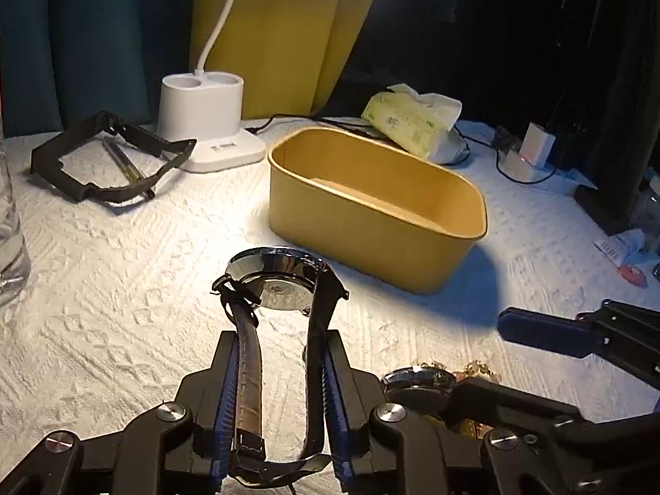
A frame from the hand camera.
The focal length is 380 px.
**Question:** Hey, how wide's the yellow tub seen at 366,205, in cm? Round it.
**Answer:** 14 centimetres.

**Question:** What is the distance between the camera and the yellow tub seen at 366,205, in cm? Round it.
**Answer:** 23 centimetres.

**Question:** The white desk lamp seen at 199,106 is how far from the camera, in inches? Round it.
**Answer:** 14 inches.

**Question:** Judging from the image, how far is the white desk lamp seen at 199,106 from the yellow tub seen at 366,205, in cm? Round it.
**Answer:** 21 centimetres.

